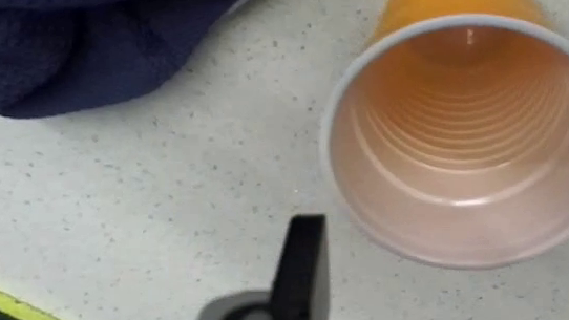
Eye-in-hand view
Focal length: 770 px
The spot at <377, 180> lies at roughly 26.0 centimeters from the camera.
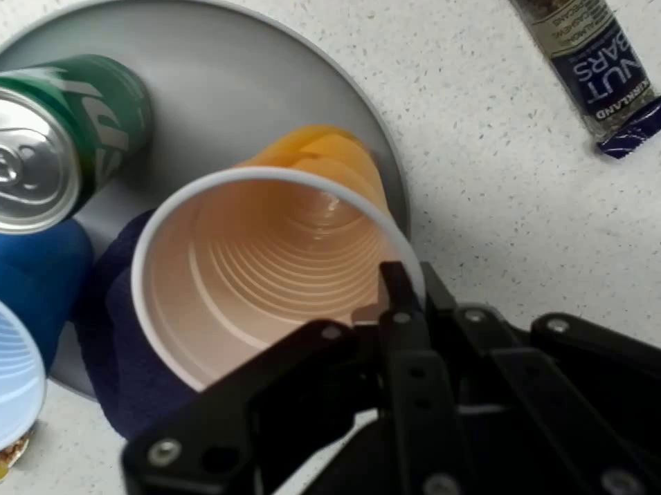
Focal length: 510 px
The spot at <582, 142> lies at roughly 30.5 centimeters from the camera.
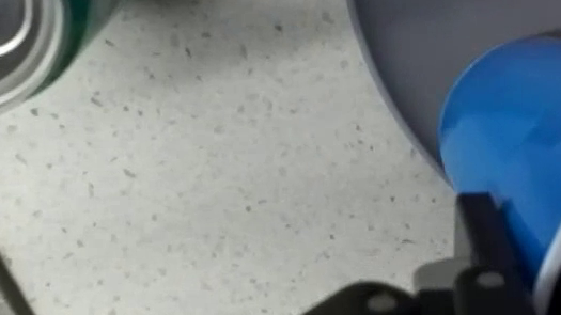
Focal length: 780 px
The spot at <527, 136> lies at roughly 16.0 centimeters from the camera.
